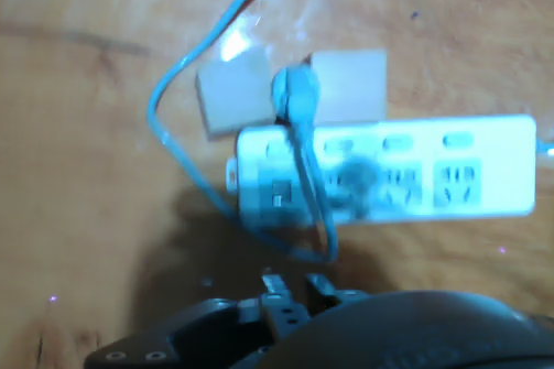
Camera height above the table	0.39 metres
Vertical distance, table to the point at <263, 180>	0.03 metres
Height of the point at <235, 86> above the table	0.05 metres
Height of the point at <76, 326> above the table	0.00 metres
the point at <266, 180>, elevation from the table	0.03 metres
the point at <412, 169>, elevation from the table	0.03 metres
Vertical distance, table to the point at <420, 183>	0.03 metres
